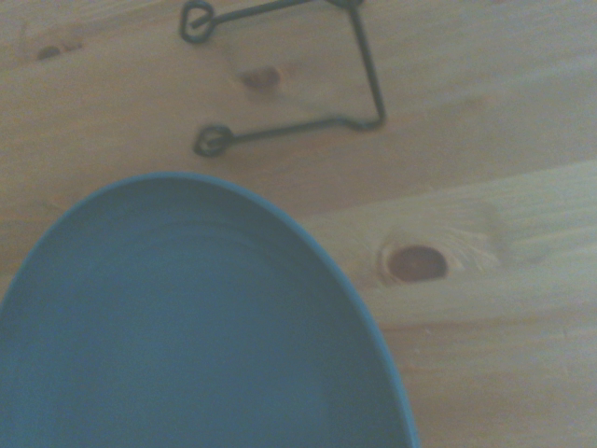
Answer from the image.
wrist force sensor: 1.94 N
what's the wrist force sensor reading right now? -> the wrist force sensor reads 1.94 N.
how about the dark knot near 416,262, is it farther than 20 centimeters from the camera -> Yes
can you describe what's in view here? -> a blue-grey plate or shallow dish with a rounded rim fills the lower left of the view. above it, a dark bent wire piece with looped ends lies on the surface. everything rests on light wood with a few dark knots, and the picture is a bit blurry.
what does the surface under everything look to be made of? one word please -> wood
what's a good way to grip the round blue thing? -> pinch it by the rim
